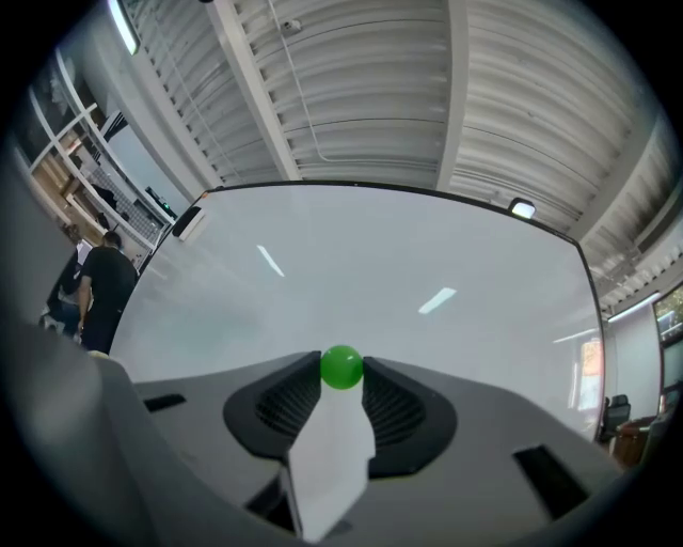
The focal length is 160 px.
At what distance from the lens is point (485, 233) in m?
0.219

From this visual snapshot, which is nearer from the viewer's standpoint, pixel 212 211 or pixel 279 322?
pixel 279 322

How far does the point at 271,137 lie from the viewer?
1.208 metres

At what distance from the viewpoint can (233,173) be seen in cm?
199.0

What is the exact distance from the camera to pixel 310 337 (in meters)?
0.184

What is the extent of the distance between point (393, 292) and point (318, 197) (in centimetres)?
25.2

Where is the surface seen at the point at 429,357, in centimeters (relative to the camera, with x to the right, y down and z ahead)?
(9.8, 9.5, 15.2)

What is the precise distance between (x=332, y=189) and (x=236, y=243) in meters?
0.233

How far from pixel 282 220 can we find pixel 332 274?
0.168 m

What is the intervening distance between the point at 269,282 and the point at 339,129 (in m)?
1.596

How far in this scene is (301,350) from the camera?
0.578ft

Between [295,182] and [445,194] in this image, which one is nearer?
[445,194]

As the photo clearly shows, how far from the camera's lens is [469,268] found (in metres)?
0.195

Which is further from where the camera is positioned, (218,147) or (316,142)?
(218,147)

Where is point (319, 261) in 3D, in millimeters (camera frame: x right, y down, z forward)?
(-31, -15, 239)

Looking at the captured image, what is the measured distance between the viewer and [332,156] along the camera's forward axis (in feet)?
4.763

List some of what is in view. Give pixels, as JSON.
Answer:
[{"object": "strip light", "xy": [124, 26]}]

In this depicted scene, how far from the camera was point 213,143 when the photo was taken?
1523 millimetres
